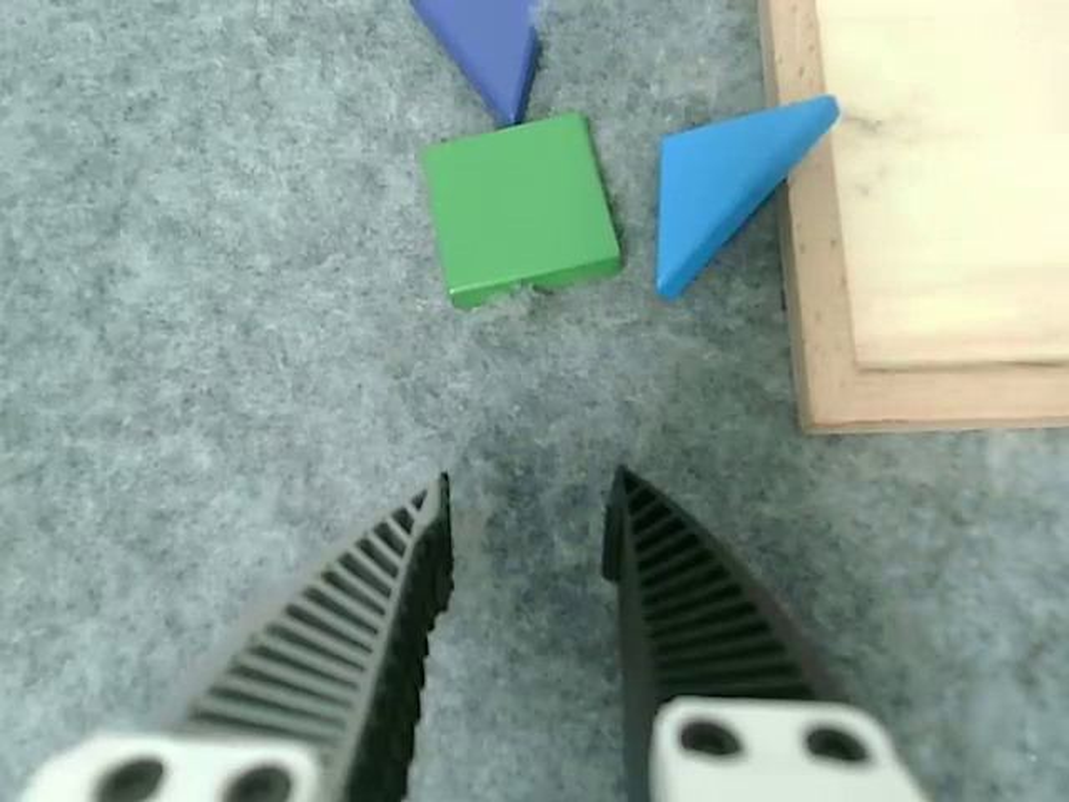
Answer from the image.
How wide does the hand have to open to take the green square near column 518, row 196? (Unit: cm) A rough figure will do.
Around 3 centimeters

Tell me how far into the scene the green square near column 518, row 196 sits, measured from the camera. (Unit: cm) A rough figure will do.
Around 15 centimeters

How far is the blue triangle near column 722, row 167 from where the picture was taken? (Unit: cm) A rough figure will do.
Around 15 centimeters

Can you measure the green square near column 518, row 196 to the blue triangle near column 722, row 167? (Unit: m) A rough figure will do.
Around 0.04 meters

